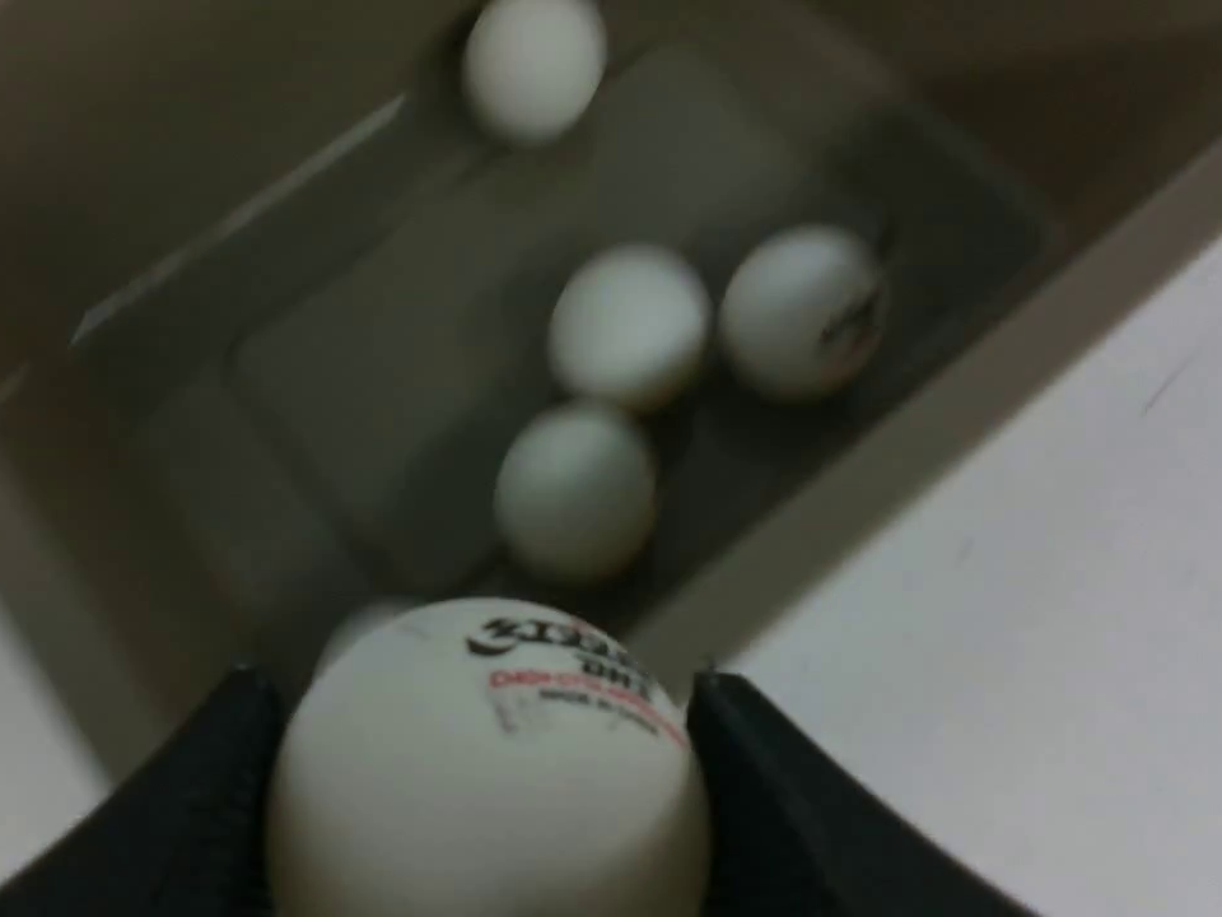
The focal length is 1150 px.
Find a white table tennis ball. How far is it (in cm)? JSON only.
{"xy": [485, 791], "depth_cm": 9.7}
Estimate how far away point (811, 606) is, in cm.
30.4
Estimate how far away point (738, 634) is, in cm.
21.1
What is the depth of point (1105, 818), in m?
0.28
